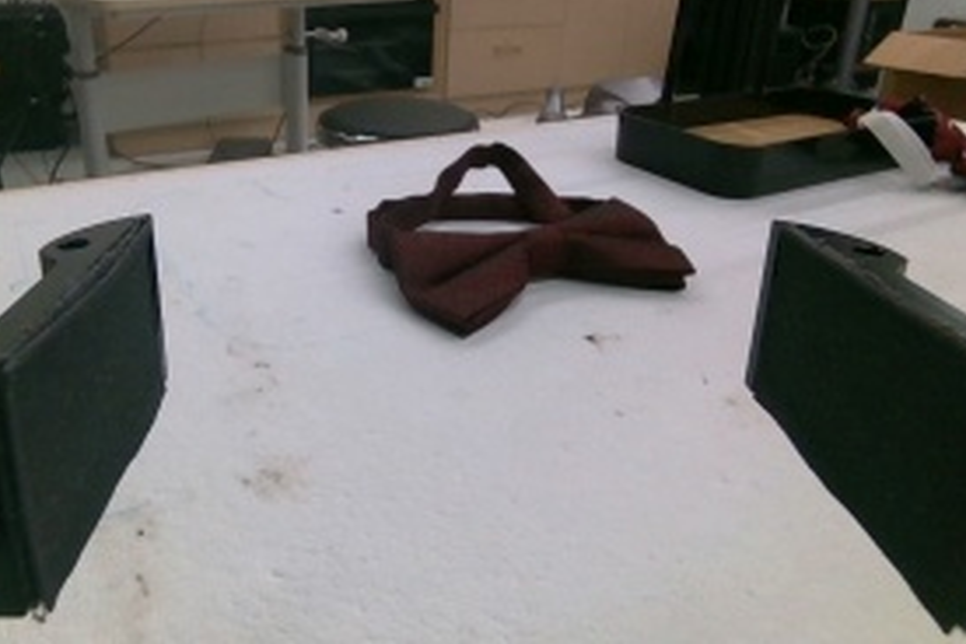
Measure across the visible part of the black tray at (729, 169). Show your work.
True size ≈ 14.2 cm
Opposite edges: (617, 157), (868, 134)
Size in the image = √((868 - 617)² + (157 - 134)²) = 252 px
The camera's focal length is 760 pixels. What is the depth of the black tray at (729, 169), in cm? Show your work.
Depth = focal length · true size / size in the image = 760 · 14.2 / 252 = 42.8 cm
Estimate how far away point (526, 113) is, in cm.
326.3
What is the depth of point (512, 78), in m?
3.17
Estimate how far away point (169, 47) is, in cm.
240.8
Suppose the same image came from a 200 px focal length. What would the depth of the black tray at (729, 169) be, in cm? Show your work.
Depth = focal length · true size / size in the image = 200 · 14.2 / 252 = 11.3 cm
